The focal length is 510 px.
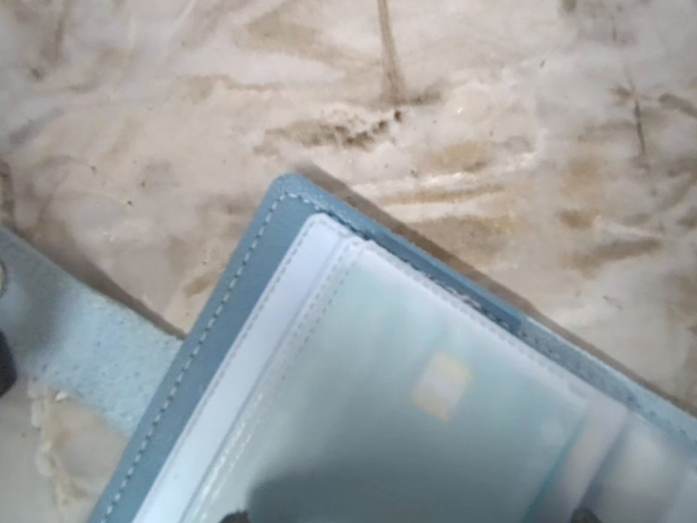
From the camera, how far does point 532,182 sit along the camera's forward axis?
102 mm

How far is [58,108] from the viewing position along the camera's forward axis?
0.406ft

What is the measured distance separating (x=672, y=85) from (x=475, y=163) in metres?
0.044

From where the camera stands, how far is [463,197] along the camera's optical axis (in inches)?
4.14

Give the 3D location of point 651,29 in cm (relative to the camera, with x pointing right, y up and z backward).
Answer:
(6.5, 4.6, -9.9)

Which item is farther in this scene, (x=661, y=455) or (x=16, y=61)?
(x=16, y=61)

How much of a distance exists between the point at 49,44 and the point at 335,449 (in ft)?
0.351

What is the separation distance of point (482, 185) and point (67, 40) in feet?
0.328

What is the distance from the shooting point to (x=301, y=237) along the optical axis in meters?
0.106

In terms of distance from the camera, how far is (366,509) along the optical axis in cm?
9.9

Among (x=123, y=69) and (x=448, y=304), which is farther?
(x=123, y=69)

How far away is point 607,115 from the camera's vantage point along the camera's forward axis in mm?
100

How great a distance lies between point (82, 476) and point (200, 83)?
84 millimetres

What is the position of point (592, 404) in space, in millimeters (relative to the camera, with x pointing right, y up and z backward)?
(47, -26, -93)

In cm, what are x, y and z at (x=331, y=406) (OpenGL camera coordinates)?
(-0.3, -2.7, -10.2)

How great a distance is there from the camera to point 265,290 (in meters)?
0.107

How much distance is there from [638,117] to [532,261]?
1.42 inches

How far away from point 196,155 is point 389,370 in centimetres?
6.1

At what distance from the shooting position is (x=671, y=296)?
96 millimetres

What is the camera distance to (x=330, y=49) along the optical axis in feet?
0.368
